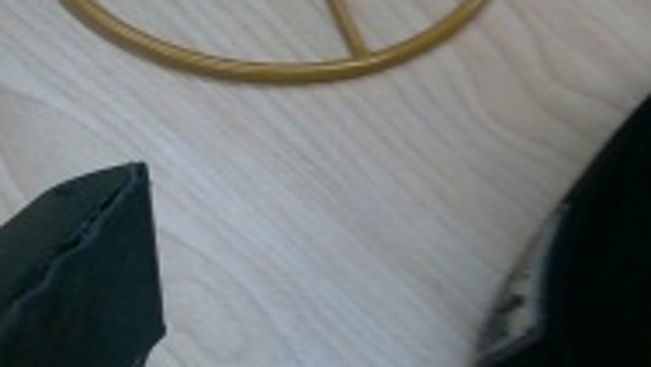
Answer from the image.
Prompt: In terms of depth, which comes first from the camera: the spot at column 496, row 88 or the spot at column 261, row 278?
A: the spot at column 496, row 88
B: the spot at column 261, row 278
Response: B

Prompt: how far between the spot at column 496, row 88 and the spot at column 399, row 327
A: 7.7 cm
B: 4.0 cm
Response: A

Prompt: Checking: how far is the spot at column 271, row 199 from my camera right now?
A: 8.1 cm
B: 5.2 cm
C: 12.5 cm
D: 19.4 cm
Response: D

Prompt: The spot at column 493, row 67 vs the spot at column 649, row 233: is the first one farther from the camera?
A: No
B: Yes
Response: B

